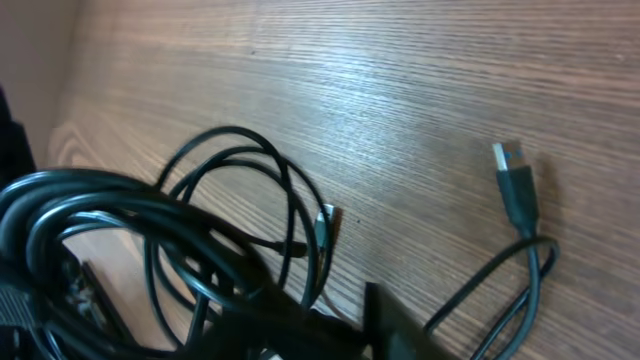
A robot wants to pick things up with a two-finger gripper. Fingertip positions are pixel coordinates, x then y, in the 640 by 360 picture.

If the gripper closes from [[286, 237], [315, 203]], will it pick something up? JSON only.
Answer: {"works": true}

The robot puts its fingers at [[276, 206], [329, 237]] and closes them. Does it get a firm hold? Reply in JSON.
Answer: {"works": false, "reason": "slips"}

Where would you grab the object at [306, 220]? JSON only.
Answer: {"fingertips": [[278, 224], [327, 202]]}

